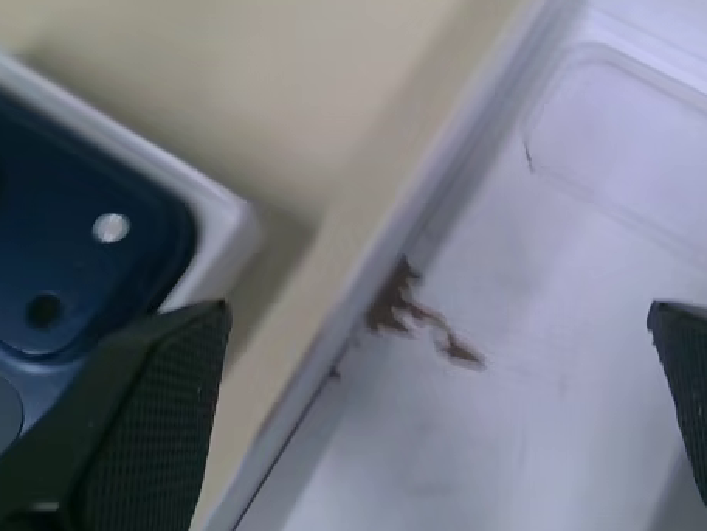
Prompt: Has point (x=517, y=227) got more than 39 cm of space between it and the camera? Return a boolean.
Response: False

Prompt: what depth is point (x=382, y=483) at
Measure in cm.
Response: ~13.7 cm.

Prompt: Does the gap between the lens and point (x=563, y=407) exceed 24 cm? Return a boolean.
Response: False

